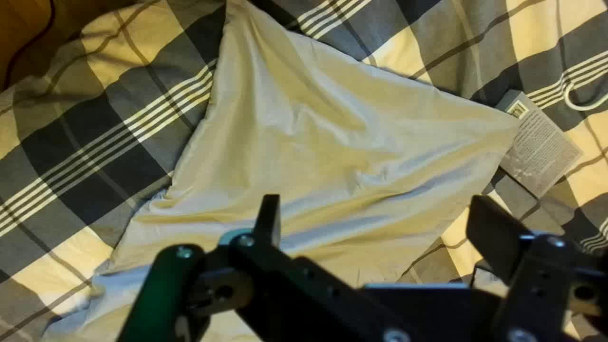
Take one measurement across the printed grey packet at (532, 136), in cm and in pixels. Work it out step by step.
Real span ≈ 11.2 cm
Endpoints: (501, 168), (550, 119)
Span in pixels = √((550 - 501)² + (168 - 119)²) = 69 px
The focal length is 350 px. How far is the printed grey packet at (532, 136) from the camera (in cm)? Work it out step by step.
Depth = focal length × real span / span in pixels = 350 × 11.2 / 69 = 56.8 cm
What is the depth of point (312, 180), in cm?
57.2
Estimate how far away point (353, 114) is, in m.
0.528
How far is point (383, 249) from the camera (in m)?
0.618
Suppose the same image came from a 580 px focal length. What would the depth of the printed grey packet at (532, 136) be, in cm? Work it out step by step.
Depth = focal length × real span / span in pixels = 580 × 11.2 / 69 = 94.1 cm
